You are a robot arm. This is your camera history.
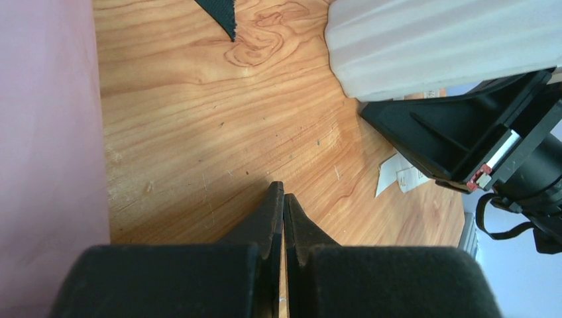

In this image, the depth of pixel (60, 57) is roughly 9 cm.
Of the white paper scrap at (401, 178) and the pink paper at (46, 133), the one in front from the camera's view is the pink paper.
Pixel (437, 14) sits 15 cm from the camera.
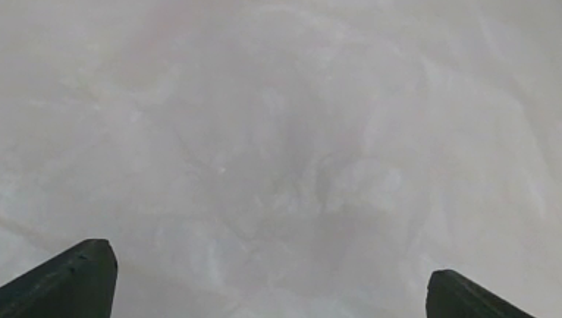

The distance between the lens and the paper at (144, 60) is 28 cm.
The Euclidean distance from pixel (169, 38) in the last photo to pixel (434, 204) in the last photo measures 14 cm.
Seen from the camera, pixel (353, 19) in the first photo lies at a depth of 18 cm.
